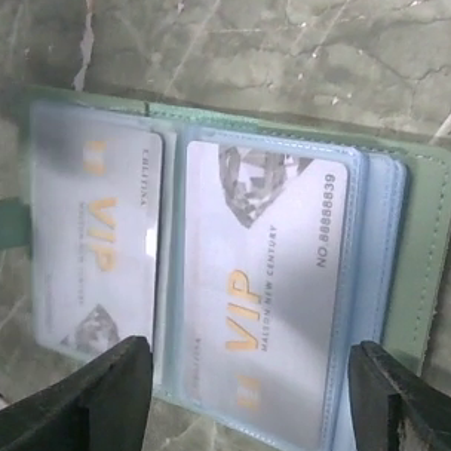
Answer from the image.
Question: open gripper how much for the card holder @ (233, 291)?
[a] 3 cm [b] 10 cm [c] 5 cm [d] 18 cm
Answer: b

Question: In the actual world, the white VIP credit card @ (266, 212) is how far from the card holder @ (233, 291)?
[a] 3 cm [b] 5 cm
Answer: a

